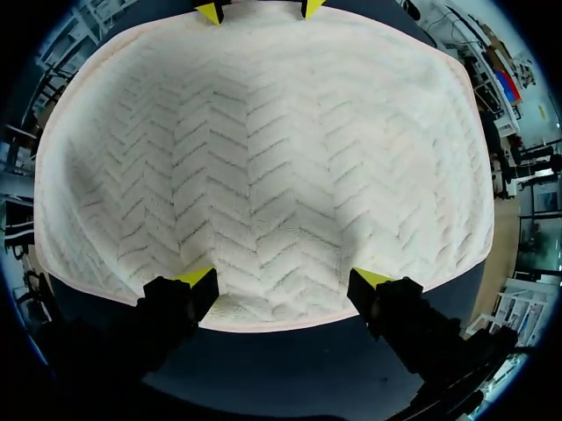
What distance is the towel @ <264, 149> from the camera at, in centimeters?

11.4 centimeters or so.

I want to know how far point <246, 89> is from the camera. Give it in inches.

It's about 4.6 inches away.

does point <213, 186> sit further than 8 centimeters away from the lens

yep

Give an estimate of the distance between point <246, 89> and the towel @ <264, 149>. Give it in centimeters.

I get 5.4 centimeters.

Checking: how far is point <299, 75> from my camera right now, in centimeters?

Roughly 12.0 centimeters from the viewpoint.

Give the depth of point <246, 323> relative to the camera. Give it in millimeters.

That's 104 millimeters.

